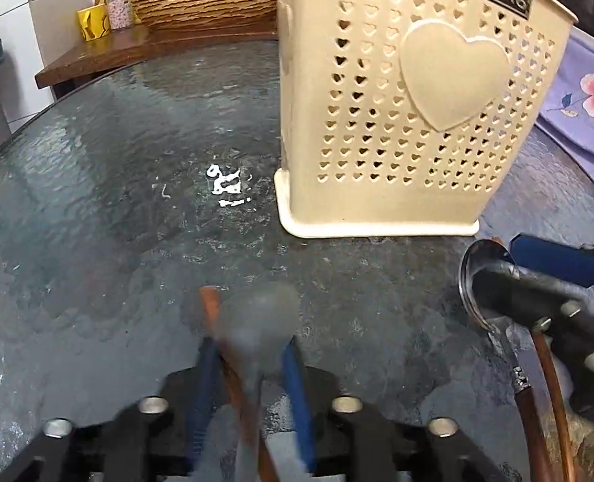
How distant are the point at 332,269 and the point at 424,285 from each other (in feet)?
0.170

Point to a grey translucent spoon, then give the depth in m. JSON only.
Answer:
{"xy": [267, 313], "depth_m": 0.140}

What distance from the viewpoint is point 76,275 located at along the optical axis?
0.470 ft

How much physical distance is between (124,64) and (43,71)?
0.205 m

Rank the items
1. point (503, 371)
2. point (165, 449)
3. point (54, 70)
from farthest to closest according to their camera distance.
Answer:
point (54, 70)
point (503, 371)
point (165, 449)

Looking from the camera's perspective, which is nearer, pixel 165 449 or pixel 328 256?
pixel 165 449

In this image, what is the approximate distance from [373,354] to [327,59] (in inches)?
4.76

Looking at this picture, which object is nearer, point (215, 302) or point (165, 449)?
point (165, 449)

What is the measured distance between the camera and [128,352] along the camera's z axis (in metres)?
0.121

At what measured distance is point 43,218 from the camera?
0.169 meters

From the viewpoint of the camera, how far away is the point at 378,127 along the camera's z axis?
5.05 inches

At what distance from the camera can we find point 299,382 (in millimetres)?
89

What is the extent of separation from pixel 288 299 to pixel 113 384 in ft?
0.291

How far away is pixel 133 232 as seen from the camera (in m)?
0.168

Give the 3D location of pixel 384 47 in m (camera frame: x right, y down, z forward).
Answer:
(0.035, -0.071, 0.101)

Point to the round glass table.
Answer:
(69, 250)

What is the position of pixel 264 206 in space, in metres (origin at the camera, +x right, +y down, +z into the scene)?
(-0.019, -0.020, 0.190)

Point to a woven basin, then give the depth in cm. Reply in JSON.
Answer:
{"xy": [200, 0], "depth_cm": 48.9}

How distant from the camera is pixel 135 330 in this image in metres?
0.128

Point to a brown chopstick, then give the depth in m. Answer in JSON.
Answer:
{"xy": [210, 302], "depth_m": 0.143}

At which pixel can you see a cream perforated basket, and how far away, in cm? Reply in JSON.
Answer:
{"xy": [408, 119], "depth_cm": 12.6}

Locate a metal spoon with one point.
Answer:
(470, 276)

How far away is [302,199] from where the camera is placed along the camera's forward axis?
0.519ft
